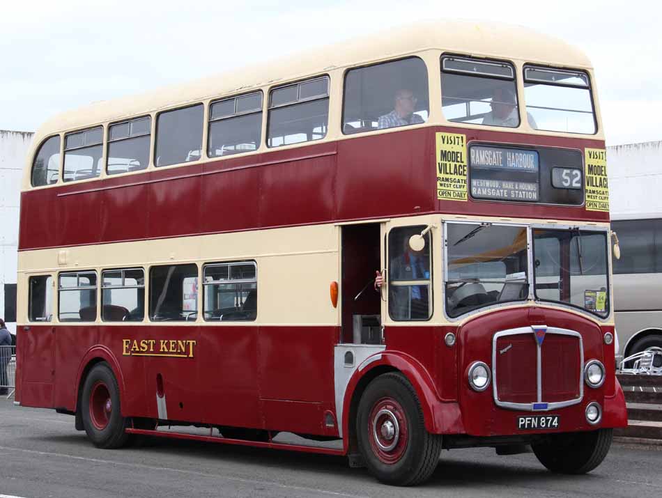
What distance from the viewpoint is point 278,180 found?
45.6ft

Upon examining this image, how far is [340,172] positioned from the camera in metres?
13.0

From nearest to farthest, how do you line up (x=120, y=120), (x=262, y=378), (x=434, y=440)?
(x=434, y=440), (x=262, y=378), (x=120, y=120)

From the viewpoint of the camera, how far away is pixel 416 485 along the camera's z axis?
38.9ft

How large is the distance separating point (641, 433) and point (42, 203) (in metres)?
9.11

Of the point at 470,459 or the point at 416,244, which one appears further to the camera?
the point at 470,459

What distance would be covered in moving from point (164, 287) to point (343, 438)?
13.6 feet

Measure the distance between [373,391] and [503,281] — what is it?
1712 mm

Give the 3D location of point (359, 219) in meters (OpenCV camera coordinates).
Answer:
(0.30, -0.31, 12.75)

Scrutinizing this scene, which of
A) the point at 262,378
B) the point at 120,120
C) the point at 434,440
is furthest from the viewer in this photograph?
the point at 120,120

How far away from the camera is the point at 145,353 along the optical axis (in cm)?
1608

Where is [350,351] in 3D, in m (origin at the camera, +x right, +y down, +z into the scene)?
(0.21, 1.07, 12.80)

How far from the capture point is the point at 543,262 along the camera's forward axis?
487 inches

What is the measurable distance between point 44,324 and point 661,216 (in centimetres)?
1441

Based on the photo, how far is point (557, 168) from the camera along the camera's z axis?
12555mm

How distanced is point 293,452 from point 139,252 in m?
3.34

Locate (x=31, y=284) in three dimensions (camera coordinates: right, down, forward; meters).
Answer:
(-4.50, 0.53, 18.31)

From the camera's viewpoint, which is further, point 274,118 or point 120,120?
point 120,120

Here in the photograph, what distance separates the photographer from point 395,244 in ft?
40.4

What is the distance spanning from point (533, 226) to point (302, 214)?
2.65m

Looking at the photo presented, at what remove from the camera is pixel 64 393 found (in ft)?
57.5

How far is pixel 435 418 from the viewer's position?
1148 centimetres

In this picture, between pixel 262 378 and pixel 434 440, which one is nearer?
pixel 434 440
